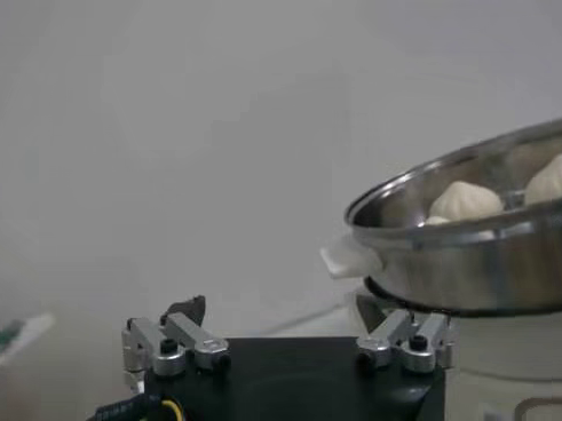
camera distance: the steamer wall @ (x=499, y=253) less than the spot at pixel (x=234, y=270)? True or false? True
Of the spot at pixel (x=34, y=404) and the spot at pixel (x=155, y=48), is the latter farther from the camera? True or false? False
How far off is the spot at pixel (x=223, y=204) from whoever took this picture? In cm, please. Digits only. 67.1
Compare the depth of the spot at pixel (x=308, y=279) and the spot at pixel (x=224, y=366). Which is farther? spot at pixel (x=308, y=279)
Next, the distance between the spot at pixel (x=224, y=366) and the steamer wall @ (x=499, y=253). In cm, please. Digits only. 19.8
